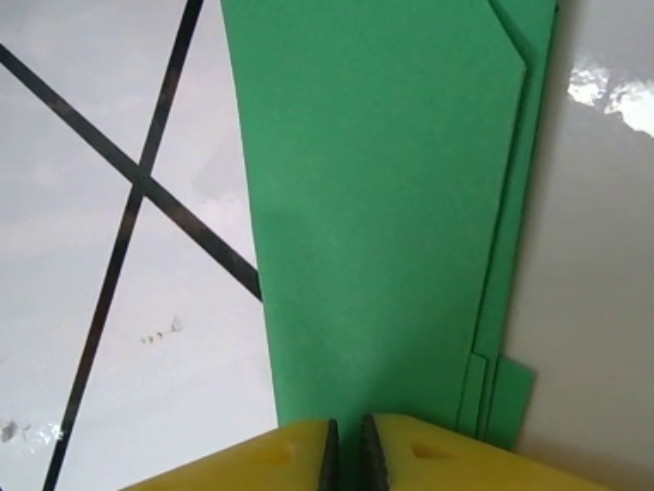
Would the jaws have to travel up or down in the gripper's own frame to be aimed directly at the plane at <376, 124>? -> up
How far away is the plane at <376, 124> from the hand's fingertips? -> 4.5 cm
